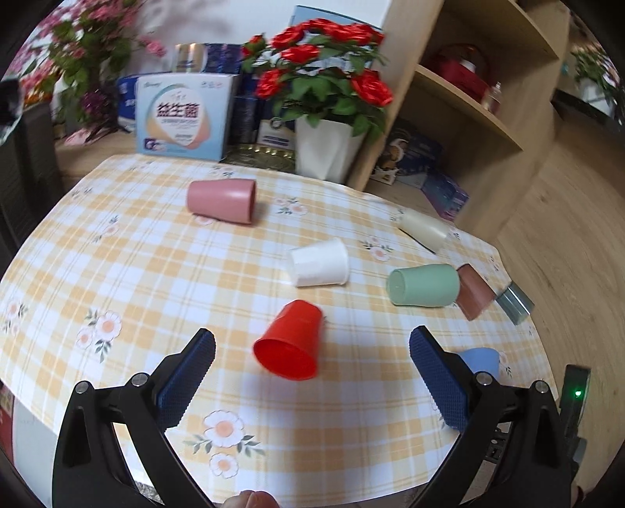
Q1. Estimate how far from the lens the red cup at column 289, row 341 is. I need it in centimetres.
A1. 19.6 centimetres.

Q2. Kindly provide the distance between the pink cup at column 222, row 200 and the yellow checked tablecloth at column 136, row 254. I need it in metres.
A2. 0.150 metres.

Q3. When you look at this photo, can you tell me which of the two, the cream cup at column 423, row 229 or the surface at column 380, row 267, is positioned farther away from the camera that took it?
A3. The cream cup at column 423, row 229.

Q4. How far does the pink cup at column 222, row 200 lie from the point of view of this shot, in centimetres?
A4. 33.1 centimetres.

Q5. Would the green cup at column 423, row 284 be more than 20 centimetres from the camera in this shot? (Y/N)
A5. Y.

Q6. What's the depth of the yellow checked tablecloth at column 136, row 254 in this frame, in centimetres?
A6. 27.3 centimetres.

